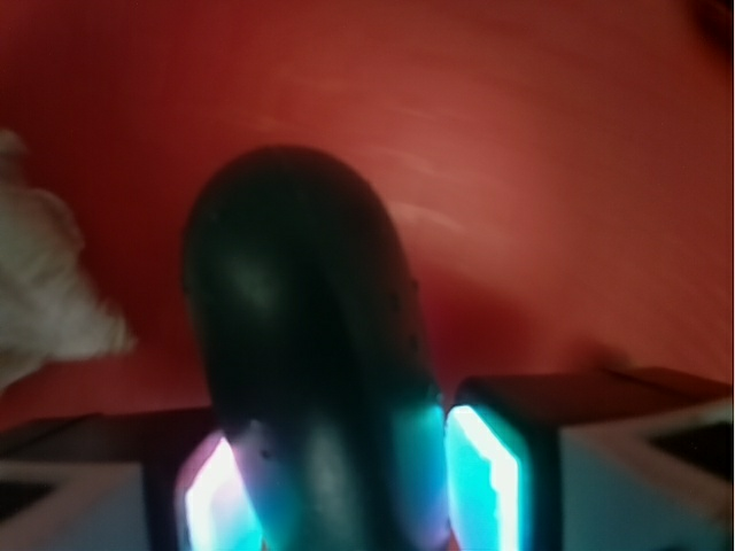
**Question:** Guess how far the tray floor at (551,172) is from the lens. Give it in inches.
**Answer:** 2.8 in.

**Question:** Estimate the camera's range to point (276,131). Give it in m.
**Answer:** 0.066 m.

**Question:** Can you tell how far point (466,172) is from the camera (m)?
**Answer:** 0.070 m.

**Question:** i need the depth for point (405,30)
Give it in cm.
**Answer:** 6.3 cm.

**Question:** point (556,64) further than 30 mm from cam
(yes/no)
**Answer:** Yes.

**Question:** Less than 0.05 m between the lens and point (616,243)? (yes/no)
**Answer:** No.

